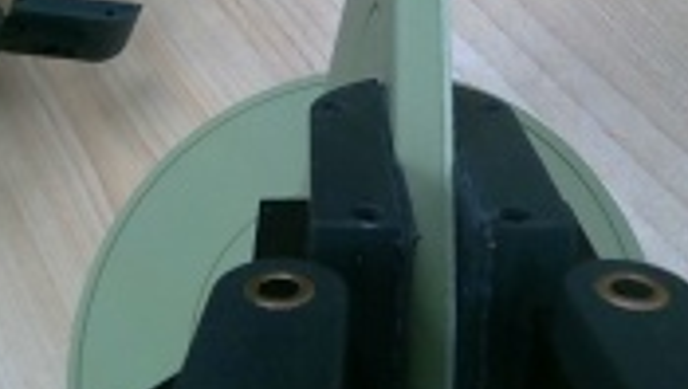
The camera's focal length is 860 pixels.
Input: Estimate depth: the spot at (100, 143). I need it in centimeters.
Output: 28.9
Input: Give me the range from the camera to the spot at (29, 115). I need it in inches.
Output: 11.9
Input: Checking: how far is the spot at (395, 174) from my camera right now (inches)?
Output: 3.6
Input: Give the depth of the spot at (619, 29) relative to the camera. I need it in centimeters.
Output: 25.4
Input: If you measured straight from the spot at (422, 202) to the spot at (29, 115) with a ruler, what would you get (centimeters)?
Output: 24.4
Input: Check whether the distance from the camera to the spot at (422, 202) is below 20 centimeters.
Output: Yes.
